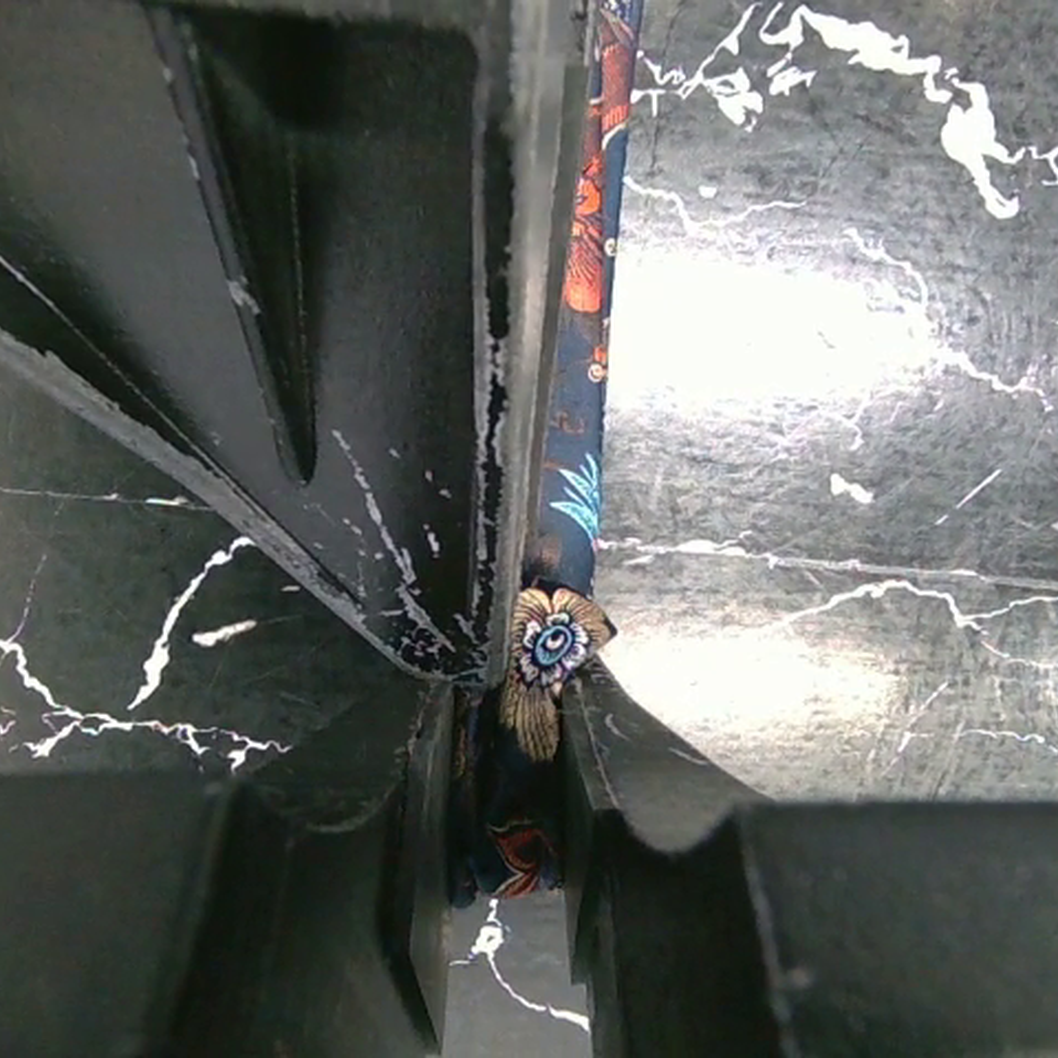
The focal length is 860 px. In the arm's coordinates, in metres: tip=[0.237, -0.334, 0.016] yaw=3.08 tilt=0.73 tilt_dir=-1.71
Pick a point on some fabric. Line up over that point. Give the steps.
Fabric: at (505, 799)
Where the gripper would land: (514, 648)
Gap right in the image ≈ -0.003 m
Gap up in the image ≈ -0.016 m
Image right, in the arm's axes = (cos(yaw), sin(yaw)) = (cos(3.08), sin(3.08)) = (-0.998, 0.062)
Image up, in the arm's axes = (-sin(yaw), cos(yaw)) = (-0.062, -0.998)
Move = gap right × image right + gap up × image up = -0.003 × (-0.998, 0.062) + (-0.016) × (-0.062, -0.998) = (0.004, 0.016) m
Goal = tip + move = (0.237, -0.334) + (0.004, 0.016) = (0.241, -0.318) m
Distance to move = √(0.004² + 0.016²) = 0.016 m
Lined up before the move (within 0.02 m)? 0.016 < 0.02, so yes
